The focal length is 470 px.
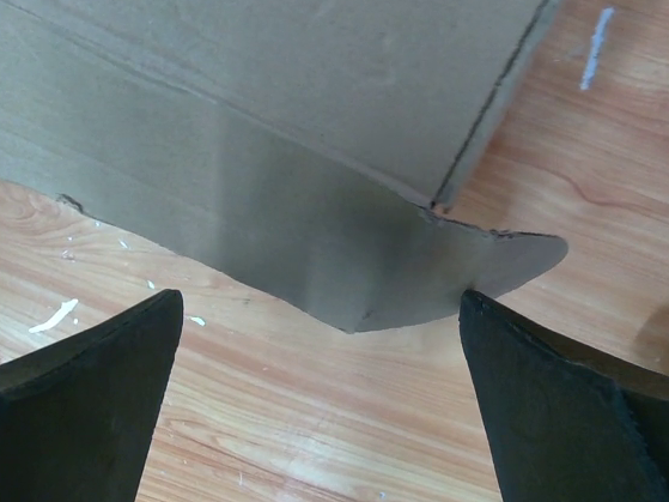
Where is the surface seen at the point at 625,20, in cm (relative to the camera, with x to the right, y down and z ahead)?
(9.6, -7.6, 15.3)

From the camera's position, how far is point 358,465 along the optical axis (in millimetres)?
231

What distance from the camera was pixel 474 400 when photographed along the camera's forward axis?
8.30 inches

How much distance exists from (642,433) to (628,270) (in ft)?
0.45

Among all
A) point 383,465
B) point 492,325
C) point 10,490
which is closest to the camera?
point 10,490

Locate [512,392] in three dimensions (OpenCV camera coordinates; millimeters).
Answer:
(42, 33, 111)

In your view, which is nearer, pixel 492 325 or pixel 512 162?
pixel 492 325

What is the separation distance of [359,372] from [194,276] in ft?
0.28

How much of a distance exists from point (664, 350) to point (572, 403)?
143mm

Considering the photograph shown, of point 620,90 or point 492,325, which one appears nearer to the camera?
point 492,325

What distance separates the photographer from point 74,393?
8.7cm

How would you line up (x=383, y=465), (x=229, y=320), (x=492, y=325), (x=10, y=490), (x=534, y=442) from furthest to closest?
(x=383, y=465) → (x=229, y=320) → (x=492, y=325) → (x=534, y=442) → (x=10, y=490)

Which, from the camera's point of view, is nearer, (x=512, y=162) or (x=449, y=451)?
(x=512, y=162)

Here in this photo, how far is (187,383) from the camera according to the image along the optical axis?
22.3 centimetres

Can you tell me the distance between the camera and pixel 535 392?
0.326 feet

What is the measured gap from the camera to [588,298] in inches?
7.43

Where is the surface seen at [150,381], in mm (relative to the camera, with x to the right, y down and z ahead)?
(-49, 35, 124)

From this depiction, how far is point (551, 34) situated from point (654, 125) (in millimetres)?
49

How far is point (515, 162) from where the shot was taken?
0.564ft

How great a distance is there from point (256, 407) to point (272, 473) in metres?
0.04

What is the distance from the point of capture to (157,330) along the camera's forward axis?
0.13 metres

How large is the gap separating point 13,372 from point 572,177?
7.01 inches

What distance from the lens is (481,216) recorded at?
0.592 feet
